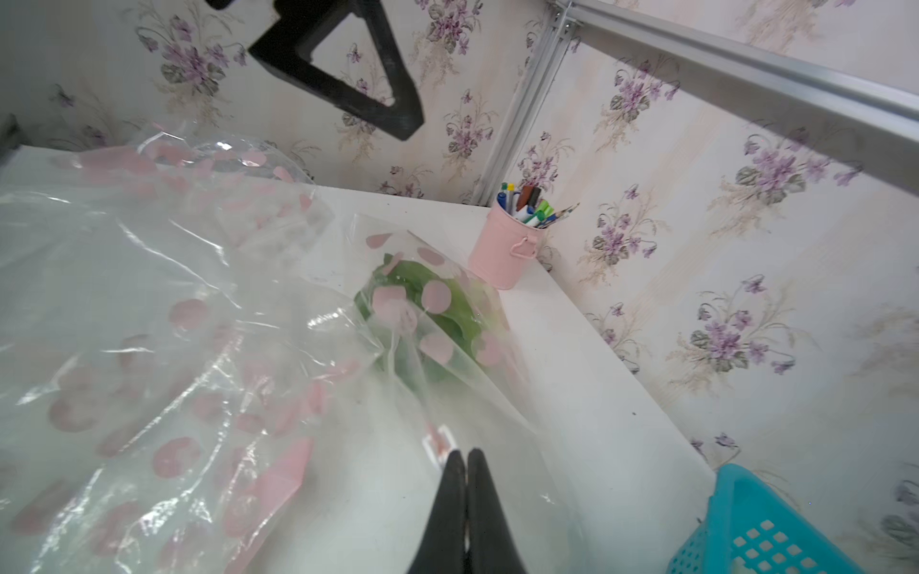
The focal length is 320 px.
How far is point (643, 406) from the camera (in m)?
0.468
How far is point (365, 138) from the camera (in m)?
0.597
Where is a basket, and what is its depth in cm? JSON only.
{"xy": [754, 529], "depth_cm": 28.5}
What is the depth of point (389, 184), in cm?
67.6
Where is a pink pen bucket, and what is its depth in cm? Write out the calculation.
Location: (505, 249)
Endpoints: (479, 236), (527, 262)
Size in pixels = √((527 − 479)² + (262 − 236)²) = 55 px
True size ≈ 8.5 cm
Distance = focal length × true size ÷ size in pixels = 320 × 8.5 ÷ 55 = 49.5 cm
